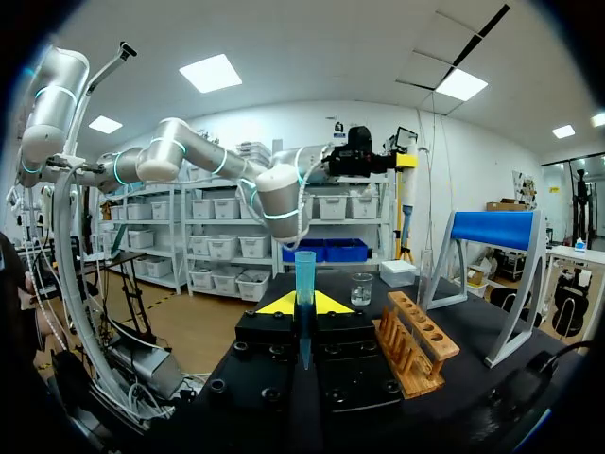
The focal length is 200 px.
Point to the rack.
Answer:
[418,351]

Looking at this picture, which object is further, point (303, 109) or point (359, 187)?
point (303, 109)

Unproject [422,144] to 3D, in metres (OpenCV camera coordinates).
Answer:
(1.674, -1.107, 2.388)

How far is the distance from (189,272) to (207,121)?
225.3cm

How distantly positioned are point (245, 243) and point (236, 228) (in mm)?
516

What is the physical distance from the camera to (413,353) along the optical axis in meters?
0.207

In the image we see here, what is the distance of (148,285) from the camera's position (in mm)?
2148

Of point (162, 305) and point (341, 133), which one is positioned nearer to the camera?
point (162, 305)

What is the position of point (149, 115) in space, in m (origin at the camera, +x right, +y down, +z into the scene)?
(-2.577, -1.723, 2.166)

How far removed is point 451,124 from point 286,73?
2662 millimetres

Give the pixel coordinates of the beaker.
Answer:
(361, 288)

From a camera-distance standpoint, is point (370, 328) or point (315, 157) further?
point (315, 157)

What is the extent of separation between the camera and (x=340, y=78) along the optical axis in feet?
6.365

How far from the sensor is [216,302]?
199.8cm

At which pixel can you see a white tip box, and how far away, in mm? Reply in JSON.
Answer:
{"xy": [397, 272], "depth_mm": 630}

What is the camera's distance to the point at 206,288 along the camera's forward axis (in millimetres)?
2051

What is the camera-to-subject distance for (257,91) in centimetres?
217.0

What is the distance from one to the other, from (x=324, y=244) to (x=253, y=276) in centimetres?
89.3

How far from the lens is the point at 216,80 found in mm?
1760

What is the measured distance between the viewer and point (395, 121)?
2403mm
